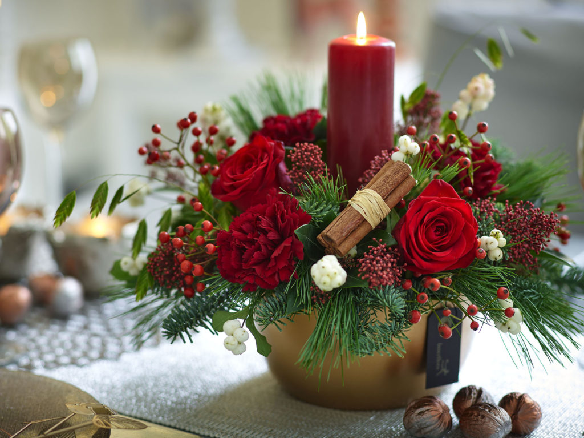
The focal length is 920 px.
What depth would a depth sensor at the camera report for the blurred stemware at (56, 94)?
47.1 in
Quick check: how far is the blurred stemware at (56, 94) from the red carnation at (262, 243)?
24.6 in
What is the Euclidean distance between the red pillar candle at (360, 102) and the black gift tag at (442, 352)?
8.4 in
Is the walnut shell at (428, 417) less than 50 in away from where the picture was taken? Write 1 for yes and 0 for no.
1
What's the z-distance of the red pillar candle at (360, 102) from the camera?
29.7 in
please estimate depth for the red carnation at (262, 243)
26.4 in
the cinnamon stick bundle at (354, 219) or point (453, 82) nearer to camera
the cinnamon stick bundle at (354, 219)
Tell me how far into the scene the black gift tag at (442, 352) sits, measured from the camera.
29.1 in
